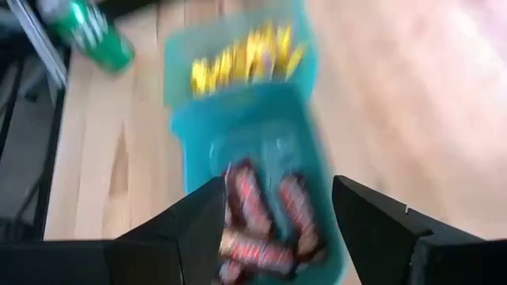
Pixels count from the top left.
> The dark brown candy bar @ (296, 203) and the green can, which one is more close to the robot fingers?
the dark brown candy bar
